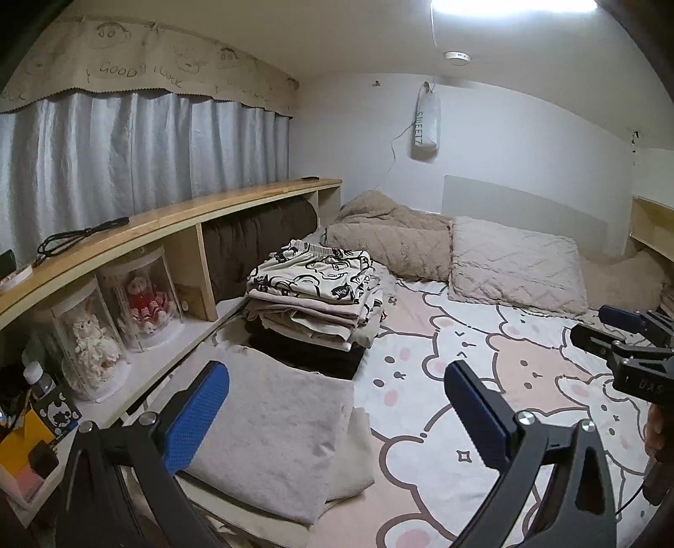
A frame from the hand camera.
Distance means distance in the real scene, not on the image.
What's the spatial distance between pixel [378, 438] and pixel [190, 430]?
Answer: Approximately 392 mm
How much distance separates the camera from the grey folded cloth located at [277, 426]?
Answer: Approximately 300 mm
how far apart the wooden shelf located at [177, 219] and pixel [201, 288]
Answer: Approximately 186 mm
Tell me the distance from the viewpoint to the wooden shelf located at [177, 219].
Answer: Approximately 426 mm
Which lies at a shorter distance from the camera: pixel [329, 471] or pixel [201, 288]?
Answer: Pixel [329, 471]
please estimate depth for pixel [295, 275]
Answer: Approximately 543 mm
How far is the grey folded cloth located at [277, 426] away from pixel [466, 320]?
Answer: Approximately 652 mm
